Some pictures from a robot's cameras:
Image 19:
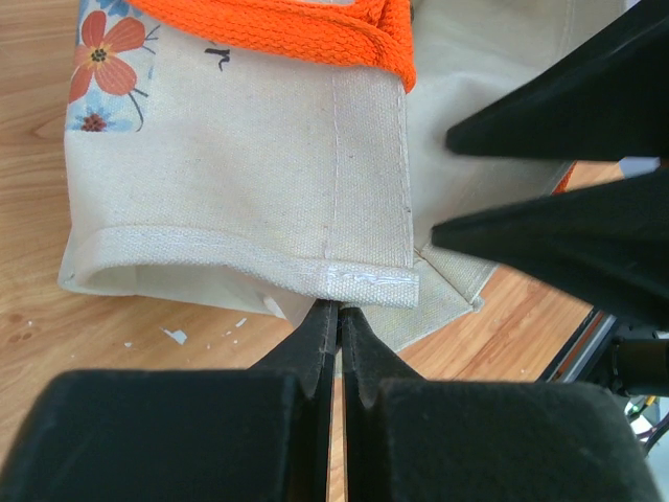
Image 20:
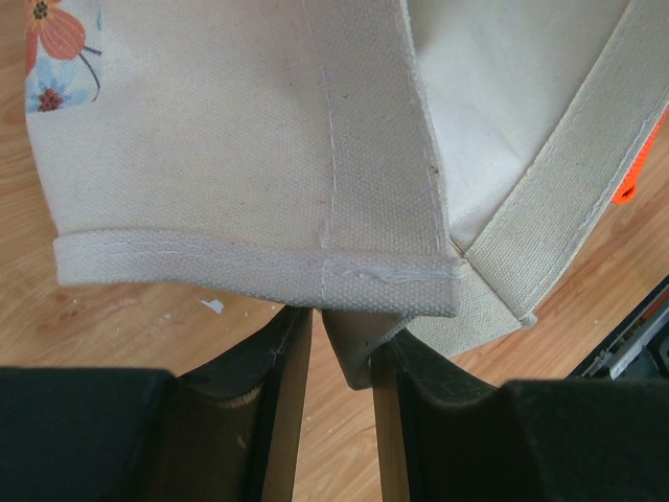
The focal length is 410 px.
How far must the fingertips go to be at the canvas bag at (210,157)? Roughly 2.7 in.
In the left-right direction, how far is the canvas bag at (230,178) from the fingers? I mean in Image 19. Roughly 1.4 in to the left for the canvas bag at (230,178).
